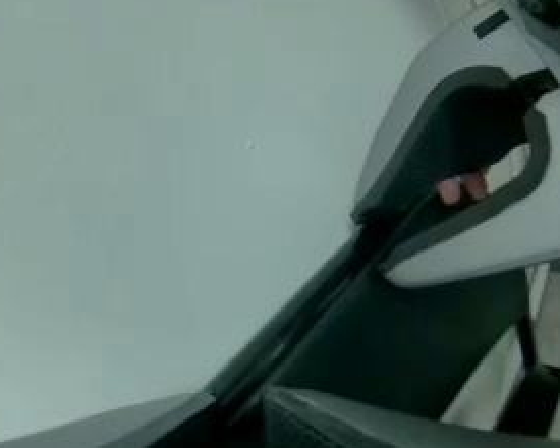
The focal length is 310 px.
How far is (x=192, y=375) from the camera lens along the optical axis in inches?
4.58

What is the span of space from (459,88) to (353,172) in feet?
0.22

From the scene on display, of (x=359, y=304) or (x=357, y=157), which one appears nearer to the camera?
(x=359, y=304)

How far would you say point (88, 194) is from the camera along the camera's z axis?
0.286 ft

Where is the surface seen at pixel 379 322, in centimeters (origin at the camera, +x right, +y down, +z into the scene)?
(5.2, 5.0, 15.2)

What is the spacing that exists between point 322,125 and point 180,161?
0.08 m

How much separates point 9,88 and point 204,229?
8.3cm

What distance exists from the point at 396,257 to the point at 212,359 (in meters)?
0.10

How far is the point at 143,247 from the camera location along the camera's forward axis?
3.92 inches

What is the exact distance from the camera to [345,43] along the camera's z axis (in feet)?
0.54

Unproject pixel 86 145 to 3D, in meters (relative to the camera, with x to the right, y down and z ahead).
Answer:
(-0.061, -0.026, 0.086)

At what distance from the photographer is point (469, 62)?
115mm

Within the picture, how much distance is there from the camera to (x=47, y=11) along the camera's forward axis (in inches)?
2.89

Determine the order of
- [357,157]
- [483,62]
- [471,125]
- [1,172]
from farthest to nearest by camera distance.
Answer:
[357,157] → [471,125] → [483,62] → [1,172]

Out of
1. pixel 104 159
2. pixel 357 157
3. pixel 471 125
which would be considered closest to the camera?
pixel 104 159

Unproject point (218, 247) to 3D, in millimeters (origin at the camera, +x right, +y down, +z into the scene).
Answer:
(-24, 9, 119)

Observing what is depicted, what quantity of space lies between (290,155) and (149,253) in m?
0.08

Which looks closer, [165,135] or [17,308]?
[17,308]

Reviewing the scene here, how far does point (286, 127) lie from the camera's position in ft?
0.46

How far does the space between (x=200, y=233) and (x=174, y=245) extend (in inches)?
0.46

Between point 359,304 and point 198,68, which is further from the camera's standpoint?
point 359,304

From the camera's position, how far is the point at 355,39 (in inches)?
6.72

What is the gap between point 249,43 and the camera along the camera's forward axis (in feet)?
0.41
